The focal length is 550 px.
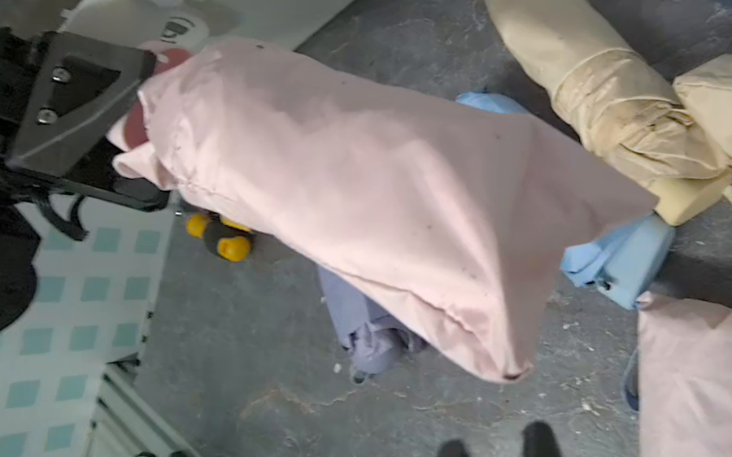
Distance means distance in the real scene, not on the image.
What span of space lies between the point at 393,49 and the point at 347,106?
367 mm

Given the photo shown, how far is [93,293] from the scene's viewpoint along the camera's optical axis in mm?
813

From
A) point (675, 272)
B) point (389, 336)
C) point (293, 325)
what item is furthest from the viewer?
point (293, 325)

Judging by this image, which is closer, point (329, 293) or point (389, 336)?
point (389, 336)

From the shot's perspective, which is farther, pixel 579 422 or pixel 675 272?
pixel 579 422

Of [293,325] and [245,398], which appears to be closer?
[293,325]

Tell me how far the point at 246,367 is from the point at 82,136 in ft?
1.229

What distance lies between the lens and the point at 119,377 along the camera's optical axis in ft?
2.657

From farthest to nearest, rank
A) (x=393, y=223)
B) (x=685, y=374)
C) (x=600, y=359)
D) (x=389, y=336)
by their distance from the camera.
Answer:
(x=389, y=336), (x=600, y=359), (x=685, y=374), (x=393, y=223)

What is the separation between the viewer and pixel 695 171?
0.874ft

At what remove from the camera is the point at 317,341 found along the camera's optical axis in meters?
0.547

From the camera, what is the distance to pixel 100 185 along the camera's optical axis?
0.325 meters

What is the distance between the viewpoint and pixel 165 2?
1.146ft

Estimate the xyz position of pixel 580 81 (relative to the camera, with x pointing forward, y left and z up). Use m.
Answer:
(0.312, -0.132, 0.085)

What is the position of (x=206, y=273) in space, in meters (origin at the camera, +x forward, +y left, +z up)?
(0.697, 0.176, -0.045)

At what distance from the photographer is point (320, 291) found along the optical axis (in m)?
0.551

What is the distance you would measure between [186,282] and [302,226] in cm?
60.1

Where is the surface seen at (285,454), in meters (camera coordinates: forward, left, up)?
(0.562, 0.068, -0.195)

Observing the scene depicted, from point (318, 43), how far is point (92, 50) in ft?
1.022

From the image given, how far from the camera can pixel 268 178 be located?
164 mm

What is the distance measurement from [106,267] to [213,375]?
9.77 inches

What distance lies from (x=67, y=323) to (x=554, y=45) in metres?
0.711

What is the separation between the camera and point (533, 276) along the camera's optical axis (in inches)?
5.14
